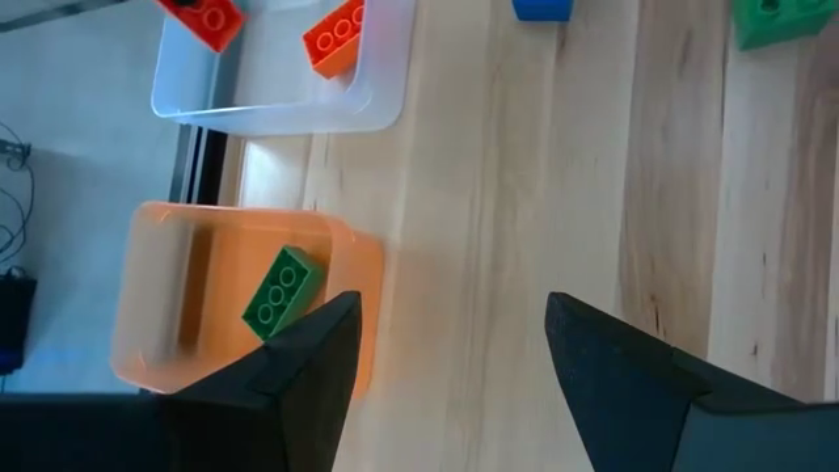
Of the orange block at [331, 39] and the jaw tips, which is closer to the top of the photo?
The orange block at [331, 39].
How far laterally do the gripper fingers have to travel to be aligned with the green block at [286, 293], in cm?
Left 10.5 cm.
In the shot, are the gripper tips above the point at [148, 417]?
Yes.
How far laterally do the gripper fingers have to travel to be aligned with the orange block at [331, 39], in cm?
Left 7.8 cm.
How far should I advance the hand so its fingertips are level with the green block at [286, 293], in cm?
16.7 cm.
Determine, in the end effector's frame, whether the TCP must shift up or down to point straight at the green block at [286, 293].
Down.
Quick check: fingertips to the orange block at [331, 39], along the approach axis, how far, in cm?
24.1 cm.
